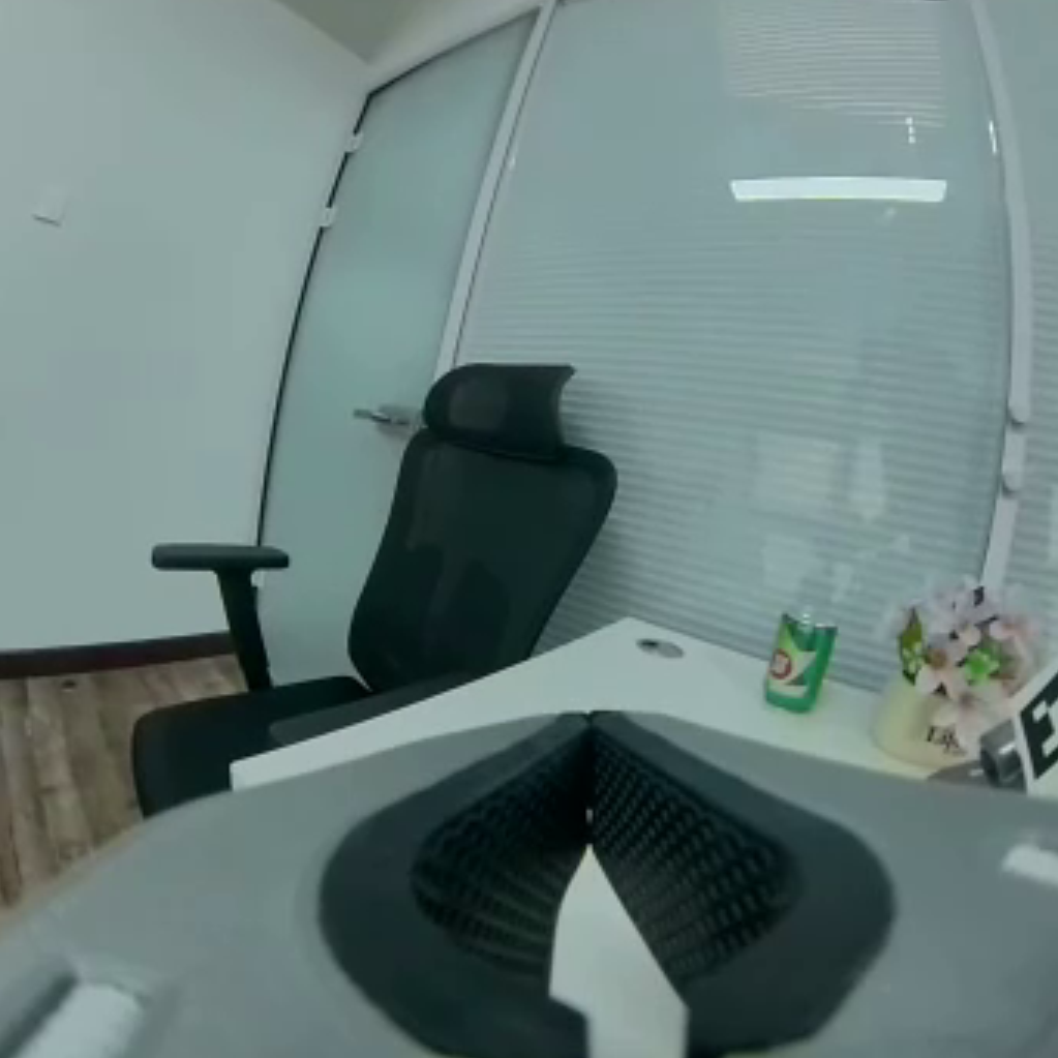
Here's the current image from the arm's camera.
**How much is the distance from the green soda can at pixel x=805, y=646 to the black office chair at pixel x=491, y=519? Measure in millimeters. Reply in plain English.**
The estimated distance from the black office chair at pixel x=491, y=519 to the green soda can at pixel x=805, y=646 is 532 mm.

